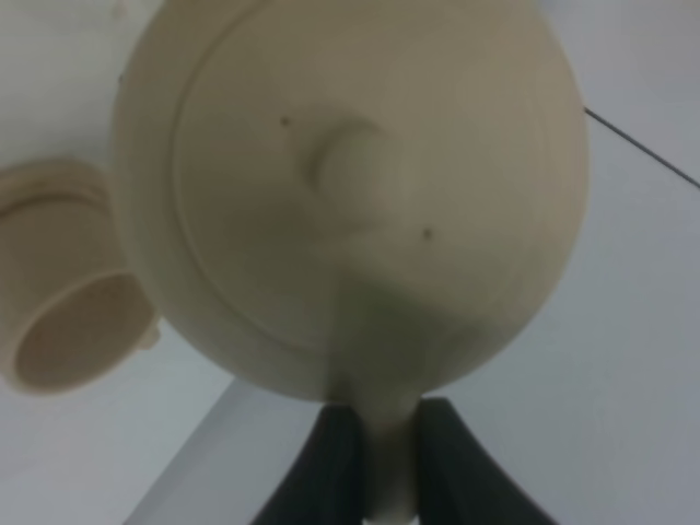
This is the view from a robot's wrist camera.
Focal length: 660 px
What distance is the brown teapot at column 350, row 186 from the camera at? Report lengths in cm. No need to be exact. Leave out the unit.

12

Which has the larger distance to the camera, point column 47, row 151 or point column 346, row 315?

point column 47, row 151

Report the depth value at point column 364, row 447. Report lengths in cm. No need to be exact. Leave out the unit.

11

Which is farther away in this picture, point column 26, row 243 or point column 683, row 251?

point column 683, row 251

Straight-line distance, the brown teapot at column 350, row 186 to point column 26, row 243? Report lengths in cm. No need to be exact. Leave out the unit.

13

